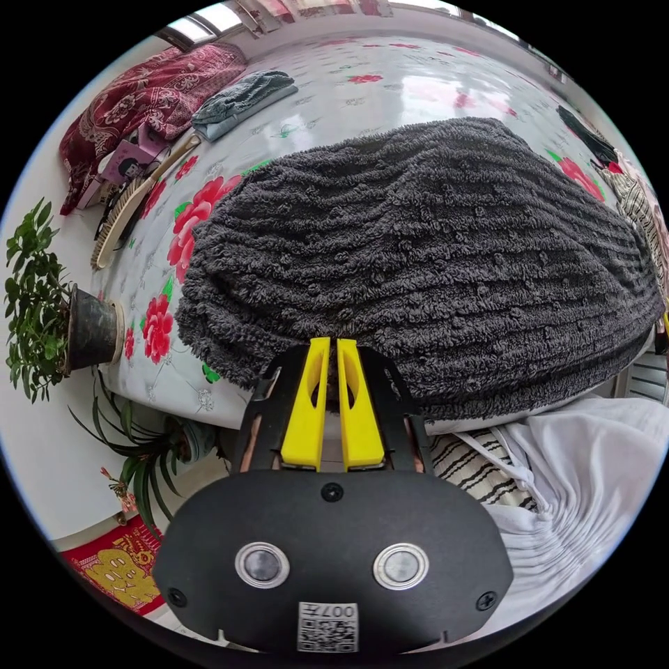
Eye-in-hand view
Query: please estimate depth for the spot at [374, 335]
[m]
Result: Somewhere near 0.154 meters.
Query: How far from the spot at [187, 400] is the spot at [408, 210]? [m]
Result: I get 0.362 meters.
Query: Find the depth of the spot at [187, 400]. [m]
Result: It's roughly 0.235 meters from the lens.
Query: Of the spot at [197, 218] and the spot at [451, 311], which is a longer way from the camera?
Result: I'd go with the spot at [197, 218].
